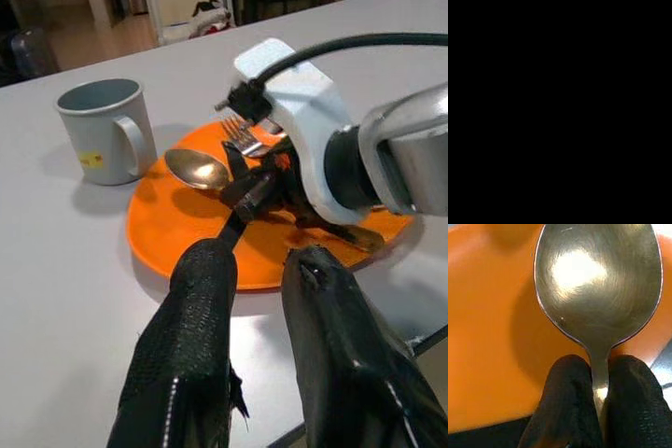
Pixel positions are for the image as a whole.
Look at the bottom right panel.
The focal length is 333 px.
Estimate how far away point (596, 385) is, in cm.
9.4
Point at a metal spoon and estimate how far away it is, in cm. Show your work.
Pixel: (598, 266)
Edge pixels: (554, 323), (661, 270)
Span in the image = √((661 − 554)² + (323 − 270)²) = 119 px
True span ≈ 3.9 cm
Depth = focal length × true span ÷ span in the image = 333 × 3.9 ÷ 119 = 10.9 cm
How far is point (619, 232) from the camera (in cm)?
10.8
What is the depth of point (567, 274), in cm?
10.7
